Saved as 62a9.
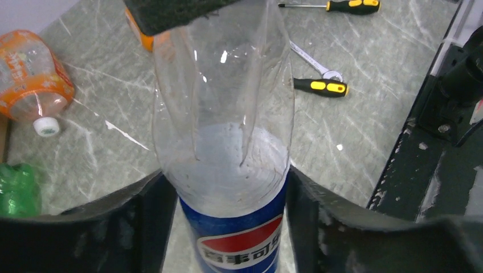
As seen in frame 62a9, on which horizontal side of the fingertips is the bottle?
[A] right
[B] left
B
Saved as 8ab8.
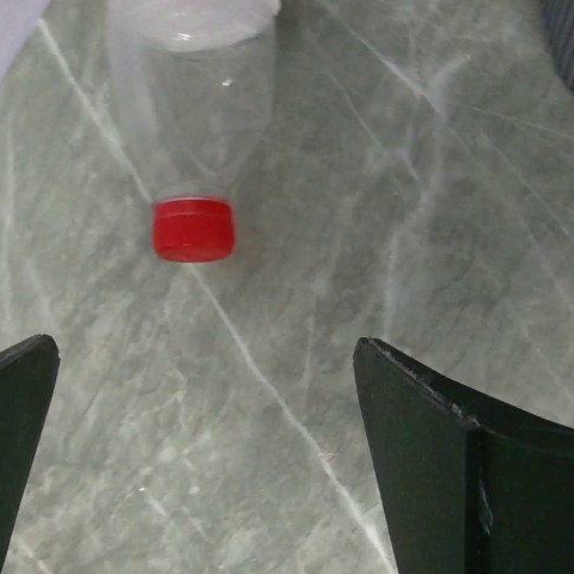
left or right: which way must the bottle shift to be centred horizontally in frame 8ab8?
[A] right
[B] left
A
